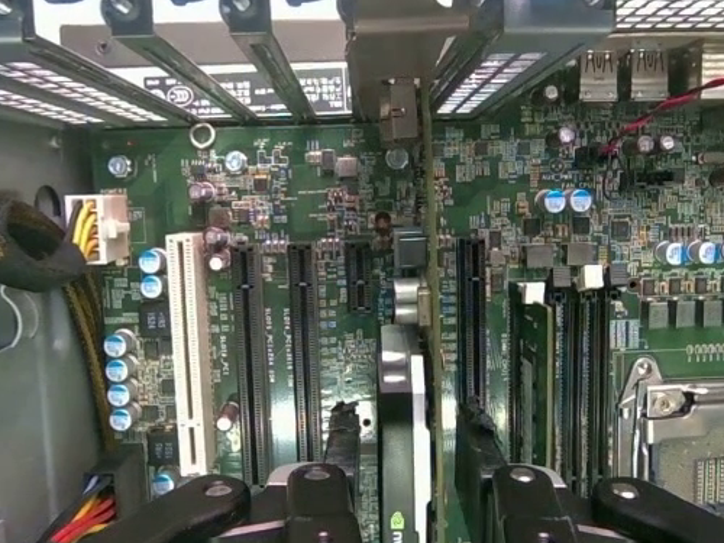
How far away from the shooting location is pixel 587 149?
0.656ft

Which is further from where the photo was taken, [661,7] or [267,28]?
[661,7]

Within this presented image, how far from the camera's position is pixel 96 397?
0.213 metres

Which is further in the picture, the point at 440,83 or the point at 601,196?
the point at 601,196

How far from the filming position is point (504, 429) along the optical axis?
0.216 m

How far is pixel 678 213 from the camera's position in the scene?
208mm

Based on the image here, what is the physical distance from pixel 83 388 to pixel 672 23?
230mm

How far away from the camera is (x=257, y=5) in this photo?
9.6 cm

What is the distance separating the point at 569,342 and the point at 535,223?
47 millimetres

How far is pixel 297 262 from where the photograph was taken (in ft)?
0.688

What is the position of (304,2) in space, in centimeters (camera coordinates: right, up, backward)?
(-1.0, 4.5, -9.3)

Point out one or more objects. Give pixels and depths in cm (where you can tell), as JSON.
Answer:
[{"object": "green motherboard", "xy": [287, 212], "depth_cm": 20.9}, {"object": "gpu", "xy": [404, 465]}]

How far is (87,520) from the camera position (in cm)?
18.6

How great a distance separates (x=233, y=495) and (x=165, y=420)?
0.129 metres

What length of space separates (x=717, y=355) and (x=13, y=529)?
0.809 ft

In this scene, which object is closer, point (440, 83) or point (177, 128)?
point (440, 83)

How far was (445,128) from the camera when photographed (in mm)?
205

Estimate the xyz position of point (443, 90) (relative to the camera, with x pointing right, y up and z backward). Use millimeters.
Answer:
(23, 50, -156)
